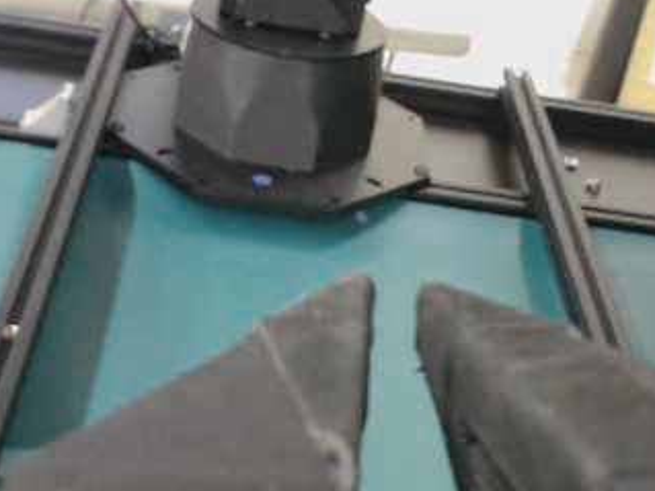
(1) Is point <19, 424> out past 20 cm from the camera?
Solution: Yes.
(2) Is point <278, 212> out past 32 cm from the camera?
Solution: Yes.
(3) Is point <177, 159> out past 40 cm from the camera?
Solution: Yes.
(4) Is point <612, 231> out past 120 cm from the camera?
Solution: No.
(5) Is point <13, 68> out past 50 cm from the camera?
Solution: Yes.
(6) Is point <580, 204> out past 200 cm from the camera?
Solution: No.
